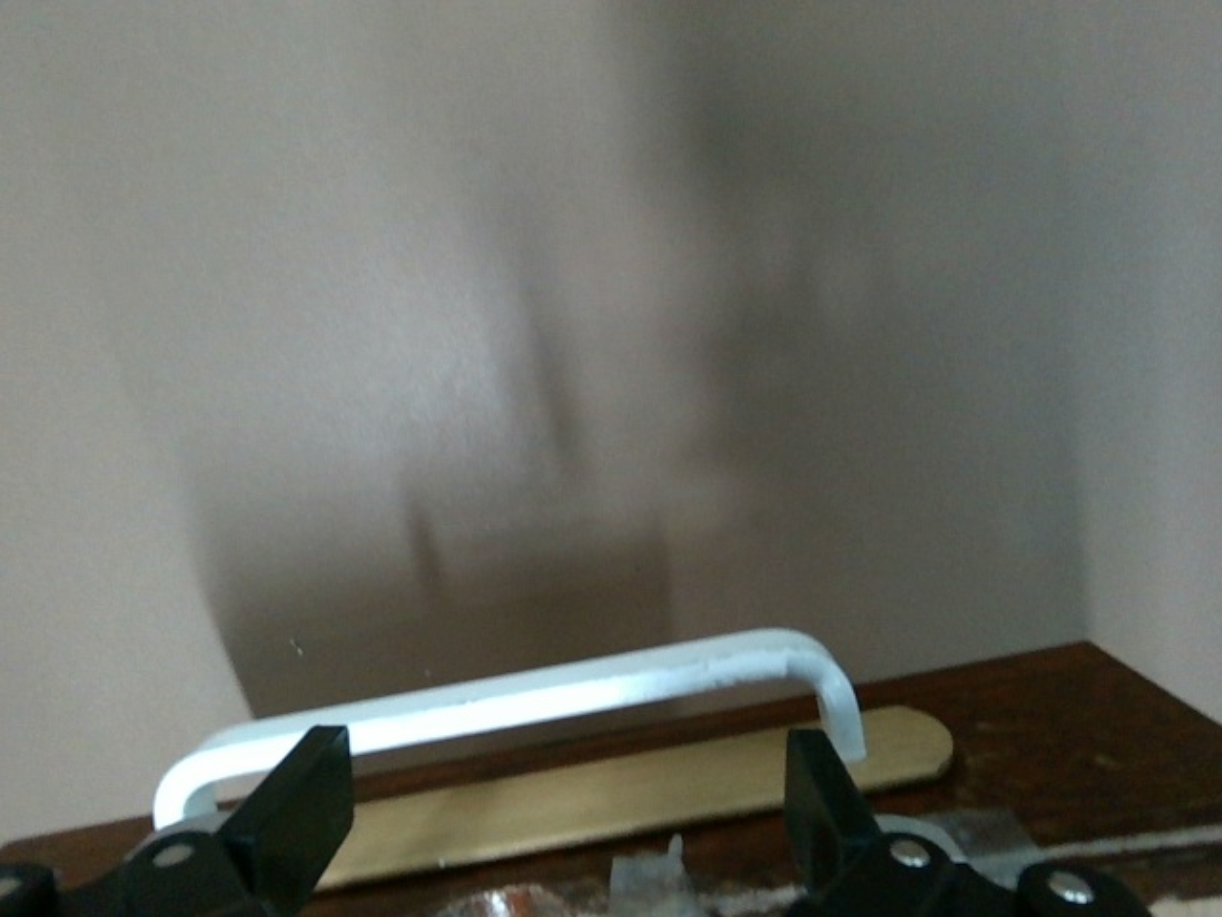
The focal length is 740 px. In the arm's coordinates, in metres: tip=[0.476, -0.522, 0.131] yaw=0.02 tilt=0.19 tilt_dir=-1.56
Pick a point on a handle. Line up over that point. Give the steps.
Handle: at (575, 694)
Where the gripper would land: (572, 720)
Error right in the picture ≈ 0.000 m
Error up in the picture ≈ 0.007 m
Picture right, in the arm's axes = (cos(yaw), sin(yaw)) = (cos(0.02), sin(0.02)) = (1.000, 0.020)
Picture up, in the arm's axes = (-sin(yaw), cos(yaw)) = (-0.020, 1.000)
Move = error right · picture right + error up · picture up = 0.000 · (1.000, 0.020) + 0.007 · (-0.020, 1.000) = (0.000, 0.007) m
Target = tip + move = (0.476, -0.522) + (0.000, 0.007) = (0.476, -0.515) m
Length of the move = √(0.000² + 0.007²) = 0.007 m
Lined up to begin with (within 0.02 m)? 0.007 < 0.02, so yes
